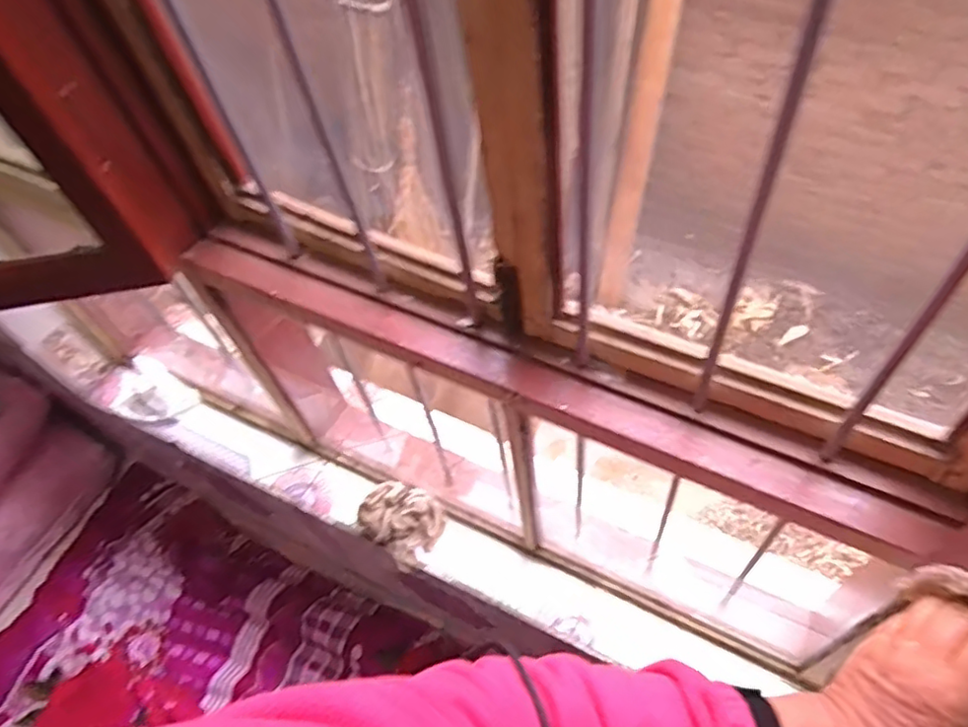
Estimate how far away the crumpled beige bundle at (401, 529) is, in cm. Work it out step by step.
Opposite edges: (366, 495), (435, 544)
Real size ≈ 13.4 cm
Size in the image = √((435 − 366)² + (544 − 495)²) = 85 px
Focal length ≈ 630 px
Depth = focal length × real size ÷ size in the image = 630 × 13.4 ÷ 85 = 99.3 cm
